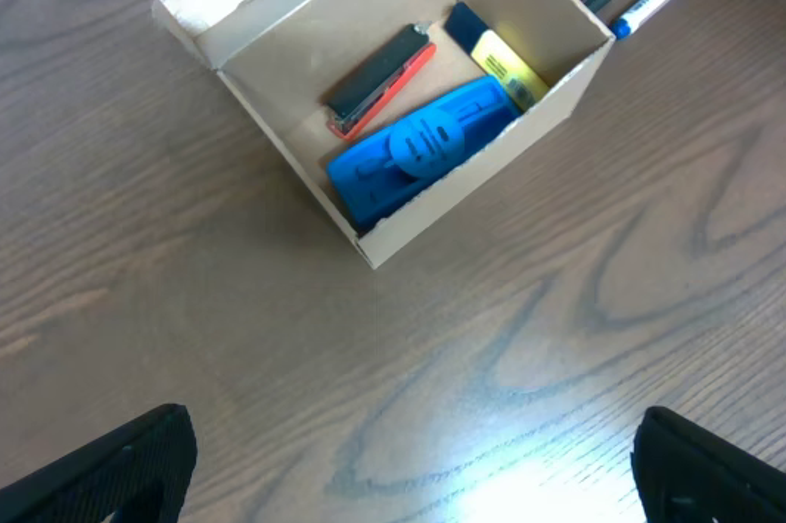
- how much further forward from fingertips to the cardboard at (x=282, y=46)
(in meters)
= 0.260
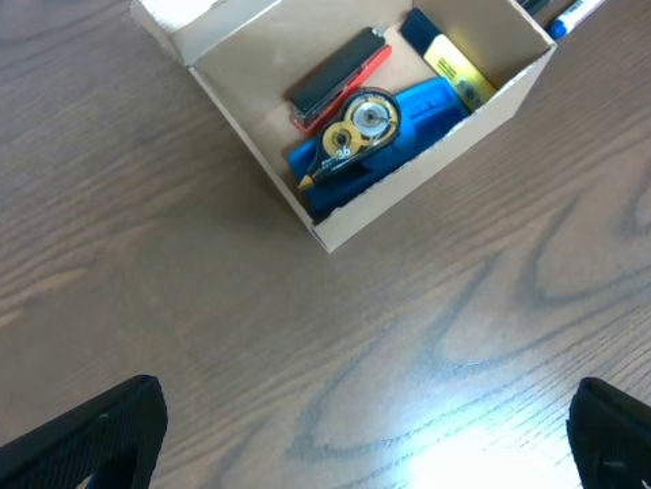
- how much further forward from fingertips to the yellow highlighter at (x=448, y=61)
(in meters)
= 0.316
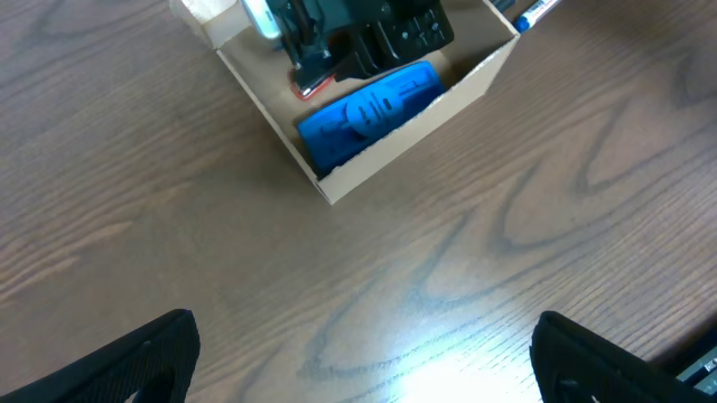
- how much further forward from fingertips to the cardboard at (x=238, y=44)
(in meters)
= 0.245
